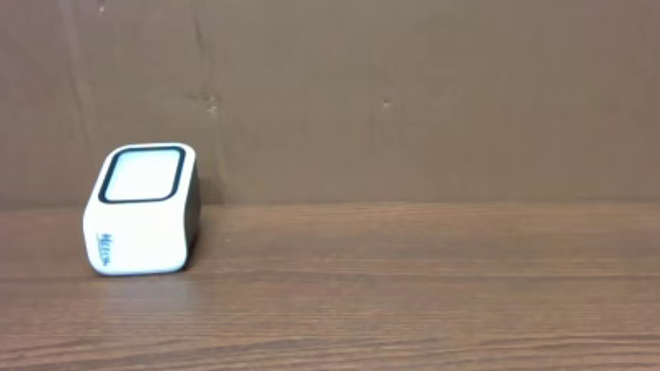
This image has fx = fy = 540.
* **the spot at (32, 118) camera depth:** 643 millimeters
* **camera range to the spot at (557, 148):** 603 millimeters
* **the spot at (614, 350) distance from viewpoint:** 370 millimeters
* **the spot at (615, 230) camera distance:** 543 millimeters
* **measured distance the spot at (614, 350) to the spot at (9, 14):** 662 millimeters
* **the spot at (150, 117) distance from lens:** 631 millimeters
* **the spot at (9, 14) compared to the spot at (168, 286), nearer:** The spot at (168, 286)
